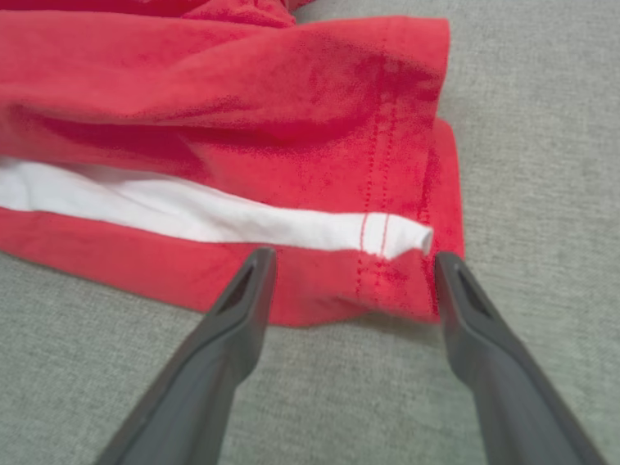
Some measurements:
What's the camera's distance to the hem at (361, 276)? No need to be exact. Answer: around 4 inches
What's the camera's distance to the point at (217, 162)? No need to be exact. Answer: around 5 inches
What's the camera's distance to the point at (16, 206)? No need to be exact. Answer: around 6 inches
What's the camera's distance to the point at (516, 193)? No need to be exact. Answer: around 5 inches
